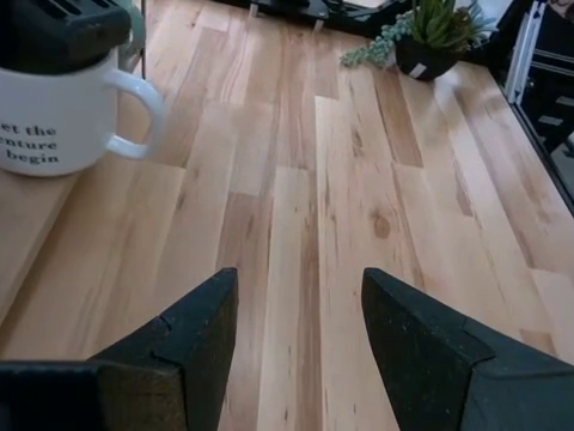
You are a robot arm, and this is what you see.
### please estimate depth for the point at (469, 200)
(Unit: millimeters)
Its depth is about 444 mm.

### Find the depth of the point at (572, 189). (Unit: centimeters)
Close to 50.7 cm.

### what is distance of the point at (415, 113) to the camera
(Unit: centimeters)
Looks like 53.6 cm.

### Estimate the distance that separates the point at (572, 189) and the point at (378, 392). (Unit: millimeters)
I'd say 408 mm.

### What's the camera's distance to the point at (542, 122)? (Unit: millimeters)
Somewhere near 754 mm.

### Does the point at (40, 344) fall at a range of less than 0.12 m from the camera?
no

